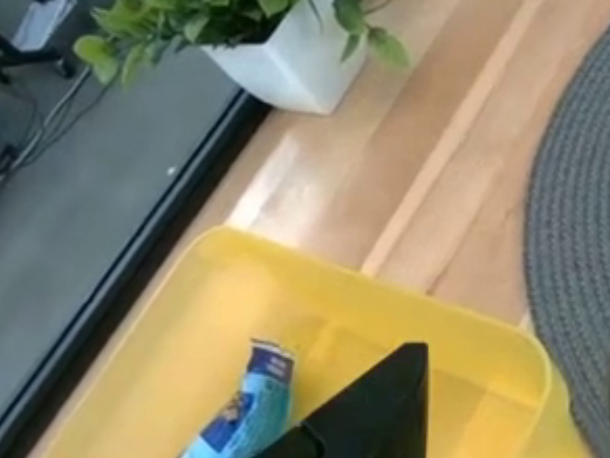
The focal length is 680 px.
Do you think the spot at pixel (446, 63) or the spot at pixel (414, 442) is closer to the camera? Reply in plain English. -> Looks like the spot at pixel (414, 442).
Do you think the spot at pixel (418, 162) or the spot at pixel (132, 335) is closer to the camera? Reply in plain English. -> Looks like the spot at pixel (132, 335).
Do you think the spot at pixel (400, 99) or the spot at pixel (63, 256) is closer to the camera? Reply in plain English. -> Looks like the spot at pixel (400, 99).
